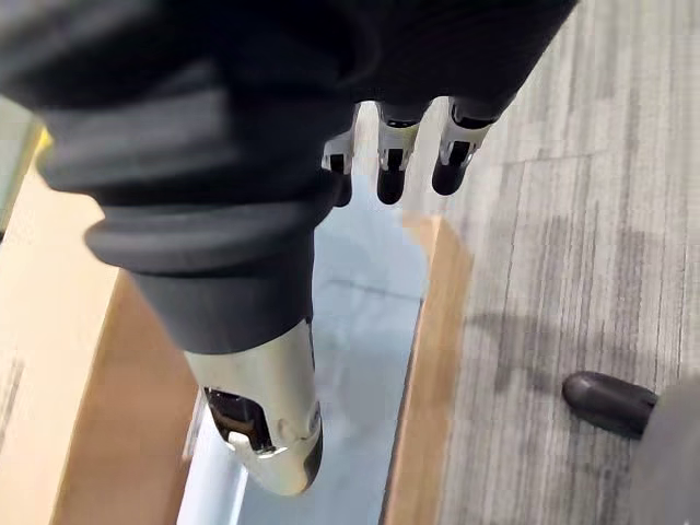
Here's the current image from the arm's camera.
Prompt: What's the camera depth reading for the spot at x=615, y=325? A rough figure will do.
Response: From the viewpoint of this photo, the spot at x=615, y=325 is 486 mm away.

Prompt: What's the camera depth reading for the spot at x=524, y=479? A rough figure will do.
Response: From the viewpoint of this photo, the spot at x=524, y=479 is 498 mm away.

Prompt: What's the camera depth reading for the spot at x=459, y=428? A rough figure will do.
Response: From the viewpoint of this photo, the spot at x=459, y=428 is 557 mm away.

